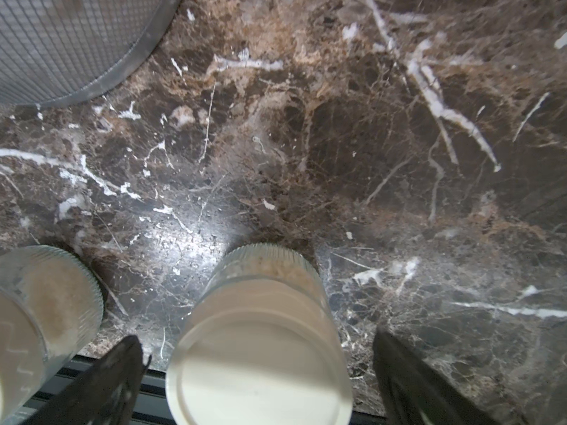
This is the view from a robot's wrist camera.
> To center the lid at (253, 374) on the gripper's axis, what sideways and vertical motion is required in cm? Answer in a sentence.
Jog 0.3 cm to the left and 1.0 cm down.
